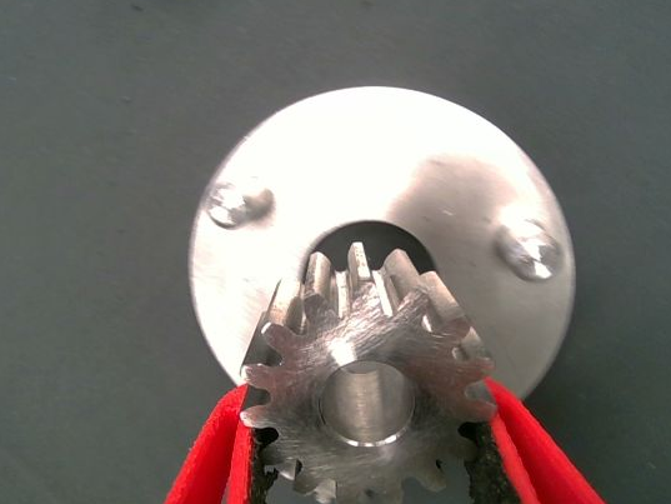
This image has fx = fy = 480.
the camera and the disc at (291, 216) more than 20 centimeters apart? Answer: No.
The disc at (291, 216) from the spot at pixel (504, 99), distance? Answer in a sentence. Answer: The distance of the disc at (291, 216) from the spot at pixel (504, 99) is about 8.0 centimeters.
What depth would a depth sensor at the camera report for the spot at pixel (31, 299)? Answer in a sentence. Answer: The estimated depth of the spot at pixel (31, 299) from the camera is 20.3 centimeters.
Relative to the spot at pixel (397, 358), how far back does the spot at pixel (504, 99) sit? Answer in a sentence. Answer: The camera's distance to the spot at pixel (504, 99) is greater than its distance to the spot at pixel (397, 358) by 8.8 centimeters.
